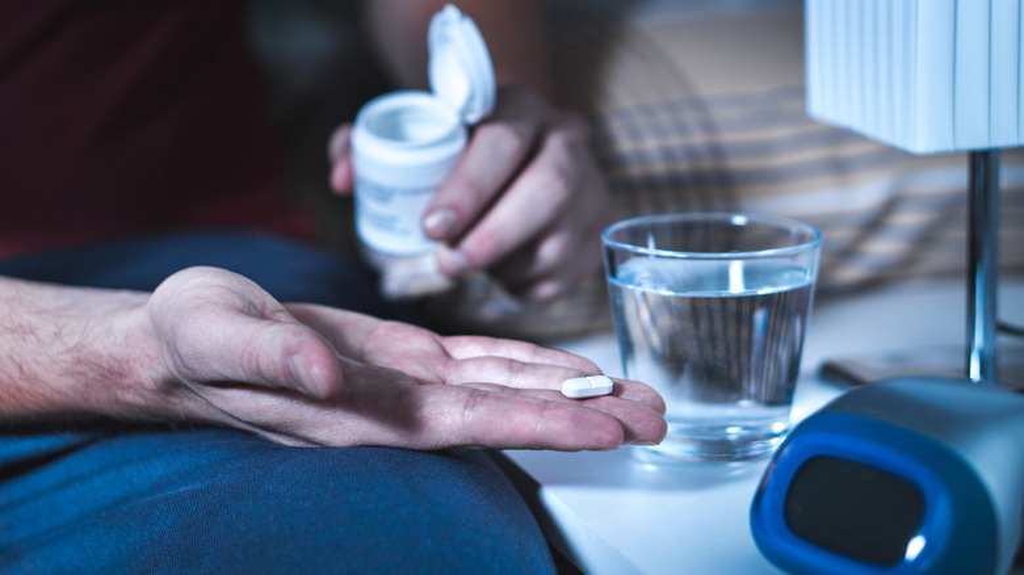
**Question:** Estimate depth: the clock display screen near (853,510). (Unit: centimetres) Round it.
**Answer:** 38cm

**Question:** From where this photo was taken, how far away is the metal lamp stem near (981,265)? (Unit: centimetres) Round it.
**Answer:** 50cm

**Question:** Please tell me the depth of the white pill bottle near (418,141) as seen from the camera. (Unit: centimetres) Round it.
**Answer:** 58cm

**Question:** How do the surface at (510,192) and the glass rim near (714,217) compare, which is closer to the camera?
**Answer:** the glass rim near (714,217)

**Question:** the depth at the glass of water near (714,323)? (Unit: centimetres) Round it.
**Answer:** 45cm

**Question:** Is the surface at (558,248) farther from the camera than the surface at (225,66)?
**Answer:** nope

